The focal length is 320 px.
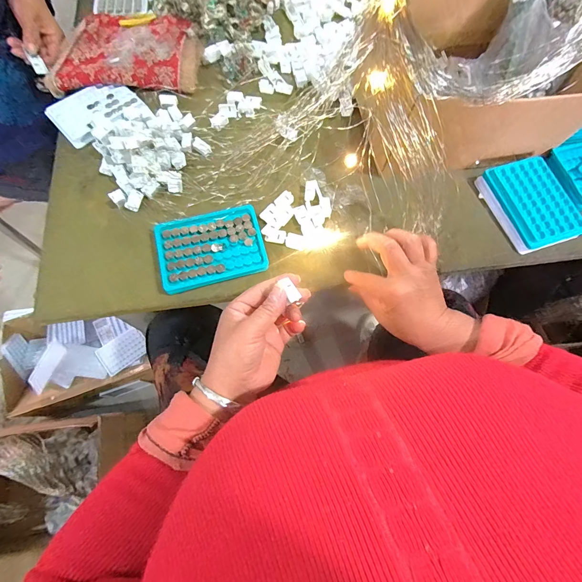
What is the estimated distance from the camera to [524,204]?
0.446 m

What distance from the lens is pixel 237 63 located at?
54.9 cm

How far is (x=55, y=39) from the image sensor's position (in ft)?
1.923

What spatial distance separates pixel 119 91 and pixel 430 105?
48.6 cm

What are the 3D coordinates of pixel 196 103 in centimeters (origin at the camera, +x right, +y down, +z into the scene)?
(-15.3, -30.4, 52.2)

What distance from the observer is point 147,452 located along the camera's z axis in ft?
0.942

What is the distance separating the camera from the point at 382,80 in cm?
37.2

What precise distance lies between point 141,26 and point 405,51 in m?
0.486

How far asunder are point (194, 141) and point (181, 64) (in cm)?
15.9

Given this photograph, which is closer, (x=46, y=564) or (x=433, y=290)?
(x=46, y=564)

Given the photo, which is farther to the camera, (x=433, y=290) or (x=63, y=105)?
(x=63, y=105)

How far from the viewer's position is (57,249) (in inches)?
17.13

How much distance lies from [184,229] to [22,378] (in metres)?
0.944

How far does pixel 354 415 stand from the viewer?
0.700ft

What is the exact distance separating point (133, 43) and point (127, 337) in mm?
750

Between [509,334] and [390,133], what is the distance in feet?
0.847

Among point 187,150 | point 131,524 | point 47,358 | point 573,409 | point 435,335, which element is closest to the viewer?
point 573,409

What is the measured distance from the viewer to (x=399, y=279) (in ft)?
1.189

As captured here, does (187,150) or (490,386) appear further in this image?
(187,150)

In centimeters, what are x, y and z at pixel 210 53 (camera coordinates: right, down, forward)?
(-13.7, -40.2, 54.5)

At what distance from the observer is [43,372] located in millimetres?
921

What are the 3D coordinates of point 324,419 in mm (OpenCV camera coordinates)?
(22, 86, 214)

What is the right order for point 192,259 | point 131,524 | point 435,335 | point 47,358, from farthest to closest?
point 47,358 → point 192,259 → point 435,335 → point 131,524
